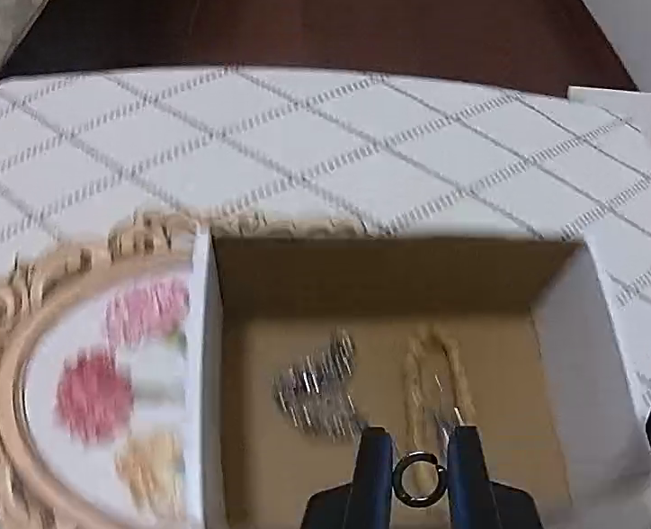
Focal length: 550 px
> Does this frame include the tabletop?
yes
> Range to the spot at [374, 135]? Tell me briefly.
Close to 35.4 centimetres.
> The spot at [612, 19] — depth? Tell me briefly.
Maybe 111.0 centimetres.
